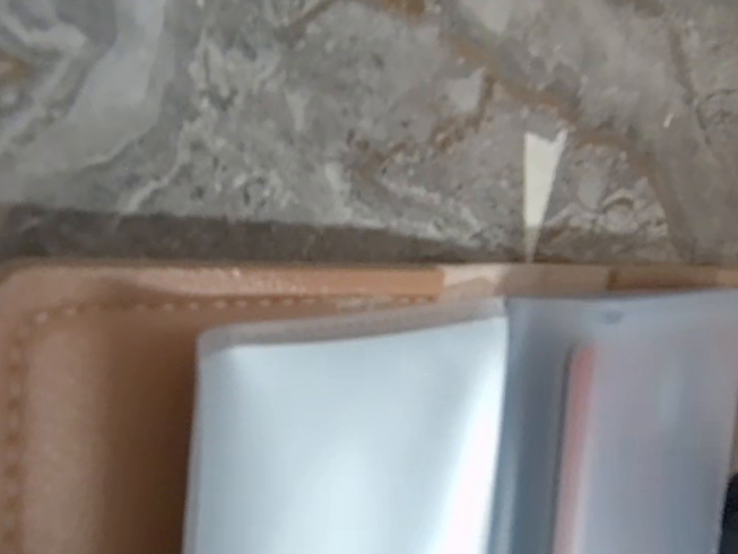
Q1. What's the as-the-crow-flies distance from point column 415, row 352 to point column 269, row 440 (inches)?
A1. 1.0 inches

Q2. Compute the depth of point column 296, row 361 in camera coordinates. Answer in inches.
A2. 3.4 inches

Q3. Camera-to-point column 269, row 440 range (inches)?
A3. 3.3 inches

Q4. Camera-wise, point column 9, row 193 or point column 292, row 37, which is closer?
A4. point column 9, row 193

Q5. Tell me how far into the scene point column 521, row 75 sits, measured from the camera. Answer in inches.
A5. 4.6 inches

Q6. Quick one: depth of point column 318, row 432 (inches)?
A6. 3.5 inches

